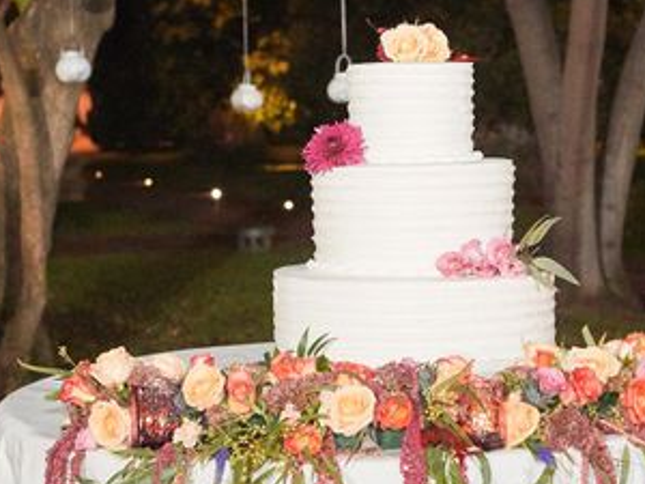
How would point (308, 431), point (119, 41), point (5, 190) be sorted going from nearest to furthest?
point (308, 431) → point (5, 190) → point (119, 41)

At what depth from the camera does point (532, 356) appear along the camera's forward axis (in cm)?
447

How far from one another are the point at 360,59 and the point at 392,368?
18.4m

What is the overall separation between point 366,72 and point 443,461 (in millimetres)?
1335

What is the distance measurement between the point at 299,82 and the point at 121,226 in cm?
339

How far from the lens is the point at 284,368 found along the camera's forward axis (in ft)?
14.3

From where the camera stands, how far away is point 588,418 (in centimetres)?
436

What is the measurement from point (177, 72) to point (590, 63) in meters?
15.4

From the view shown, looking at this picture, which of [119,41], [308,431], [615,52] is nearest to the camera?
[308,431]

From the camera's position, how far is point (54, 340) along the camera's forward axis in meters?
13.7

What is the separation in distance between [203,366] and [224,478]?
0.26m

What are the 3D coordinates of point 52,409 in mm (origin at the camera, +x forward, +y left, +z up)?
(5025, 733, -456)

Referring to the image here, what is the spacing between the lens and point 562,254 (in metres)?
14.7

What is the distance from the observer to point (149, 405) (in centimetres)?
435

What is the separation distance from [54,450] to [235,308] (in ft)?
36.5

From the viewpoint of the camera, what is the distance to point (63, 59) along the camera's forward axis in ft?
29.9

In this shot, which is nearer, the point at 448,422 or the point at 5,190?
the point at 448,422

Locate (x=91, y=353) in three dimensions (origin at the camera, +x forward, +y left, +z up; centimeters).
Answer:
(1338, 167, -81)

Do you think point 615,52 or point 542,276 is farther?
point 615,52

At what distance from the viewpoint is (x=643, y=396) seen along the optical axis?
4.29 metres

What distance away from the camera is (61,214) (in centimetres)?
2478

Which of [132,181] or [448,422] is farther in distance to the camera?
[132,181]

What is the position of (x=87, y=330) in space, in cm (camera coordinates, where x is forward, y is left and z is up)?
(1468, 187, -70)
